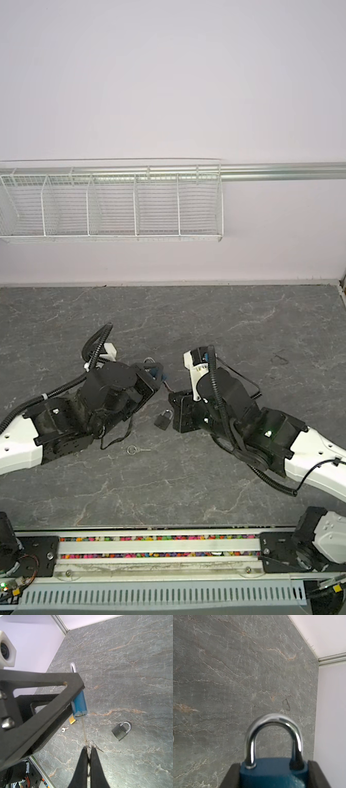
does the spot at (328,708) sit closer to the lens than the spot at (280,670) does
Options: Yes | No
No
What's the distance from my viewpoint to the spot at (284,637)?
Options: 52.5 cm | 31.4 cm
52.5 cm
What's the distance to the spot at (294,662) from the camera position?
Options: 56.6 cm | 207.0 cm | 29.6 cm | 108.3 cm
56.6 cm
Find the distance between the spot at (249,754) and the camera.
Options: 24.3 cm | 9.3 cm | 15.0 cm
9.3 cm
